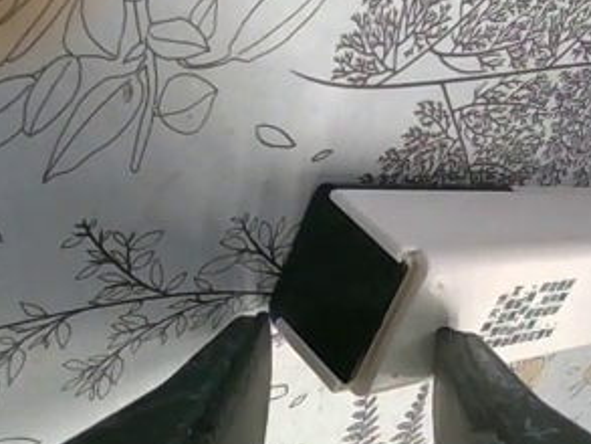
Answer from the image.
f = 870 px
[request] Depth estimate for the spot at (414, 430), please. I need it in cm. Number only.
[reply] 21.9
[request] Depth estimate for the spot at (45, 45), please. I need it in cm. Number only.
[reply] 10.5
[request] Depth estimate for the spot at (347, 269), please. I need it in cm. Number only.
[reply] 14.0
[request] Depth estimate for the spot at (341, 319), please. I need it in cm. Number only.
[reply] 14.2
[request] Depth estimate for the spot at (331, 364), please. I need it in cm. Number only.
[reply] 14.4
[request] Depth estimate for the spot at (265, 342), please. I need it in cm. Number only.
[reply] 14.2
